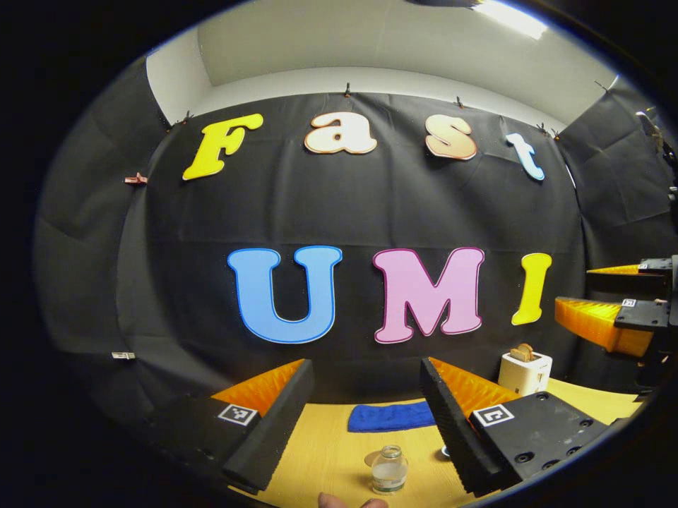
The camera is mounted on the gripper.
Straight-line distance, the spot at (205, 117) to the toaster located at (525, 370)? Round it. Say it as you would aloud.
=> Sixty-five inches
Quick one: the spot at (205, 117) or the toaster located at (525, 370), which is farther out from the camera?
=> The spot at (205, 117)
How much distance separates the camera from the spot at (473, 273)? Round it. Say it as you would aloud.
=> Twenty-three inches
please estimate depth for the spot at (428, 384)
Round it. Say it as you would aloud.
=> Four inches
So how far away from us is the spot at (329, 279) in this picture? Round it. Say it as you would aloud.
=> Twenty-three inches
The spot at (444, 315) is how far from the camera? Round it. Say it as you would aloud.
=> Twenty-three inches
